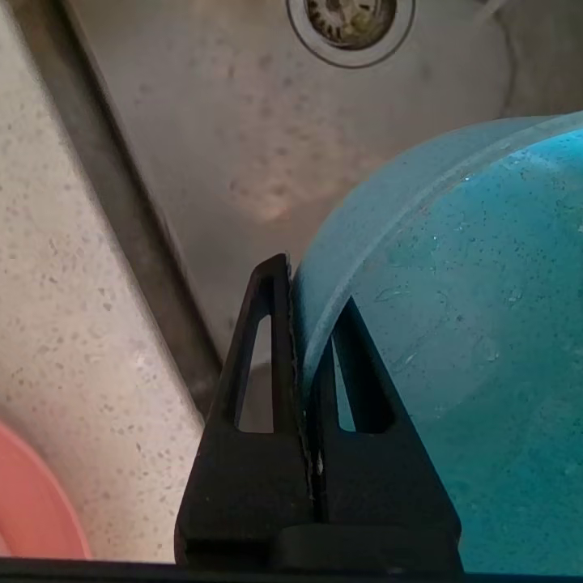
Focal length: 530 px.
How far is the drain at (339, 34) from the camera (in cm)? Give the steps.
Real span ≈ 10.2 cm
Opposite edges: (296, 34), (406, 34)
Span in pixels = 406 - 296 = 110 px
Distance = focal length × real span / span in pixels = 530 × 10.2 / 110 = 49.1 cm
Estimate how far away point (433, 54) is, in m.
0.489
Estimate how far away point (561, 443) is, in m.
0.171
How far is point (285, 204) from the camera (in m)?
0.483
